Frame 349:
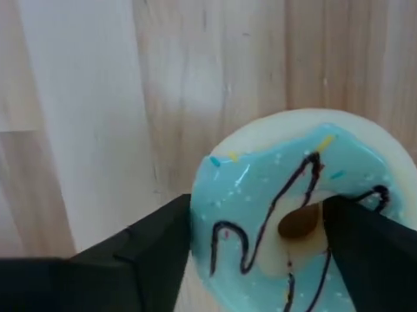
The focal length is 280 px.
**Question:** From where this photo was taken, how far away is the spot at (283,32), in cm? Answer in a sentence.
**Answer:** The picture puts the spot at (283,32) at a depth of 8.9 centimetres.

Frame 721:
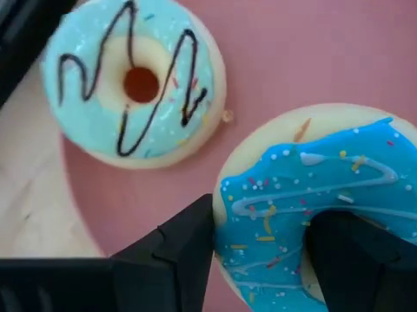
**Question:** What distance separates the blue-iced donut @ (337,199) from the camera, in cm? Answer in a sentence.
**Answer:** The distance between the camera and the blue-iced donut @ (337,199) comes out to 7.7 centimetres.

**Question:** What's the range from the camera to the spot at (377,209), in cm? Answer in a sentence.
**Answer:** Seen from the camera, the spot at (377,209) lies at a depth of 7.6 centimetres.

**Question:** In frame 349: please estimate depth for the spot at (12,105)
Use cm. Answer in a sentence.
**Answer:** The spot at (12,105) appears at a camera distance of 11.4 centimetres.

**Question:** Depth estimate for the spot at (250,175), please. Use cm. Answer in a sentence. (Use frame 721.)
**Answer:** In camera coordinates, the spot at (250,175) has a depth of 8.0 centimetres.

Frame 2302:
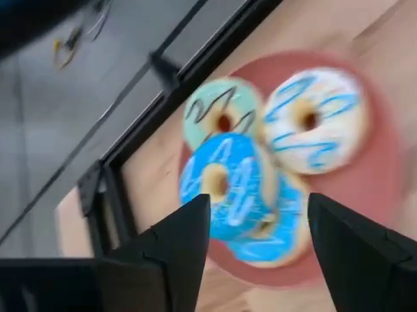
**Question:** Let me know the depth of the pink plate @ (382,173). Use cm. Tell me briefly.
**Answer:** The pink plate @ (382,173) sits 18.6 centimetres from the camera.

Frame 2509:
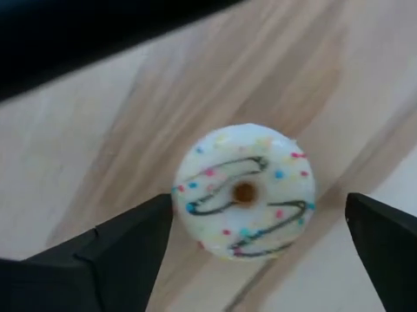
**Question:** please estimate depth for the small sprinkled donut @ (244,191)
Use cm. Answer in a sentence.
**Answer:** In camera coordinates, the small sprinkled donut @ (244,191) has a depth of 9.7 centimetres.

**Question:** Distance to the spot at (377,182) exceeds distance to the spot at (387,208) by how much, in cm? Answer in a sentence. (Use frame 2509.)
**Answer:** Relative to the camera, the spot at (377,182) is deeper than the spot at (387,208) by 2.6 centimetres.

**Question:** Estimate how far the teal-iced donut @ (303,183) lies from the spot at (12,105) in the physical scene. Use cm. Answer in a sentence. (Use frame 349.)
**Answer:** Taking depth into account, the spot at (12,105) and the teal-iced donut @ (303,183) are 11.1 centimetres apart.

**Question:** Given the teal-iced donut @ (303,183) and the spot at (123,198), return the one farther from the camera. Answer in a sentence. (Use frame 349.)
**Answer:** Of the two, the teal-iced donut @ (303,183) and the spot at (123,198), the farther is the spot at (123,198).

